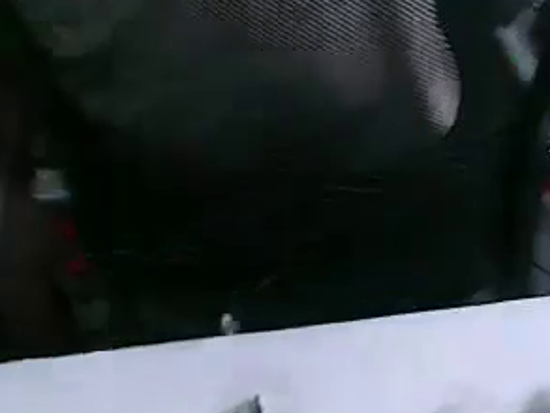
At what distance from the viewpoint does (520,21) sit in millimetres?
623

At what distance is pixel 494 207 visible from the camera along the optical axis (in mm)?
761

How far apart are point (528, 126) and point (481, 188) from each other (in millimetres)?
73

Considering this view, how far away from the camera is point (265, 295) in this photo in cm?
78.8

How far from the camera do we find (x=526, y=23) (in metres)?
0.624

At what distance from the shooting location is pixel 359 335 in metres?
0.509

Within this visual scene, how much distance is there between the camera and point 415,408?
46.6 centimetres

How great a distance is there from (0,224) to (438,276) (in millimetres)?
826

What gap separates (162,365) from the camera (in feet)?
1.653

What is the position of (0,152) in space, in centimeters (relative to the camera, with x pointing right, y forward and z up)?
(-46.6, 148.8, 8.9)

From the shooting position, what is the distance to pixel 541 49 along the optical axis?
640mm

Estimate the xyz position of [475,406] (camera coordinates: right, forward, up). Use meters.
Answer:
(0.113, 0.464, -0.112)
